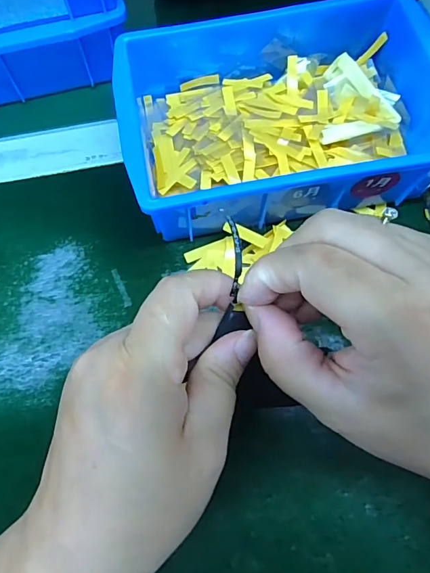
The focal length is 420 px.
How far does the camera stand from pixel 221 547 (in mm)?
231

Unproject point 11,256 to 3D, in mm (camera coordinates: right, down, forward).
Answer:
(-140, -21, 282)

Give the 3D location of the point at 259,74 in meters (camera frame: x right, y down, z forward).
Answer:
(0.033, -0.160, 0.310)

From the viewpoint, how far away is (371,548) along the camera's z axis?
23.2 cm

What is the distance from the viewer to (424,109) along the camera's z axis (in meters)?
0.271

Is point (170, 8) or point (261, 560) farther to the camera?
point (170, 8)

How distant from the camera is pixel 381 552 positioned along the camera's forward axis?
232 millimetres

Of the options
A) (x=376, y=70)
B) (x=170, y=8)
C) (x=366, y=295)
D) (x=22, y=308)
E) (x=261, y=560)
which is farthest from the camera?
(x=170, y=8)

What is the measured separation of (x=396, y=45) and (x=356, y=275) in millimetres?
235

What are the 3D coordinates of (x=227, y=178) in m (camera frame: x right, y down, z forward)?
(0.008, -0.071, 0.273)

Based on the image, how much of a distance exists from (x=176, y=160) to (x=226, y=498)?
20.8 centimetres

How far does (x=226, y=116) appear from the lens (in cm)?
28.6

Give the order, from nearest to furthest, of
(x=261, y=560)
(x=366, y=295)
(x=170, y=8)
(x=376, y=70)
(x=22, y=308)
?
(x=366, y=295) < (x=261, y=560) < (x=22, y=308) < (x=376, y=70) < (x=170, y=8)

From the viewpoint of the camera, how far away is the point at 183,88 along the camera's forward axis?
0.304 metres

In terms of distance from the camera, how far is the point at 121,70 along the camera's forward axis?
255 millimetres

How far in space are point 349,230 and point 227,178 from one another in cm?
14.3

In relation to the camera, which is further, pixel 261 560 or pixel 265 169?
pixel 265 169

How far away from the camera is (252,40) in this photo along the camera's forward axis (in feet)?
0.974

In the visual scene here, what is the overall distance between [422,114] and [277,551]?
0.271m

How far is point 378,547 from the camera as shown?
232 millimetres

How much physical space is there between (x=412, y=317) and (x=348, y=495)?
15.3cm

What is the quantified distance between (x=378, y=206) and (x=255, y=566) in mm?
230

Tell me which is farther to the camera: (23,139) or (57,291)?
(23,139)
